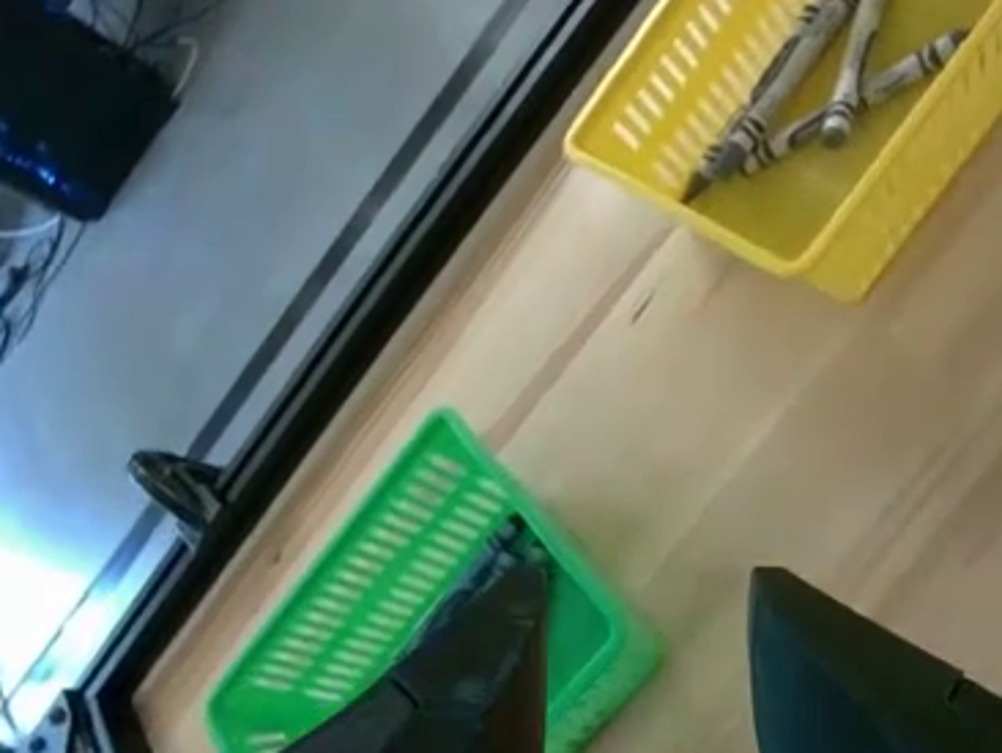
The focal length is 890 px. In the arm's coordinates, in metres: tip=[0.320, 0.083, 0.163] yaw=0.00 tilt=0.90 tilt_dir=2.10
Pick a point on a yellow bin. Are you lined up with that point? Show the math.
Yellow bin: pixel (833, 242)
Where the gripper would land if it went straight down: (953, 728)
Gap right in the image ≈ 0.000 m
Gap up in the image ≈ 0.125 m
Image right, in the arm's axes = (cos(yaw), sin(yaw)) = (cos(0.00), sin(0.00)) = (1.000, 0.000)
Image up, in the arm's axes = (-sin(yaw), cos(yaw)) = (0.000, 1.000)
Move = gap right · image right + gap up · image up = 0.000 · (1.000, 0.000) + 0.125 · (0.000, 1.000) = (0.000, 0.125) m
Target = tip + move = (0.320, 0.083) + (0.000, 0.125) = (0.320, 0.208) m
Length of the move = √(0.000² + 0.125²) = 0.125 m
Lined up (within 0.02 m)? 0.125 ≥ 0.02, so no
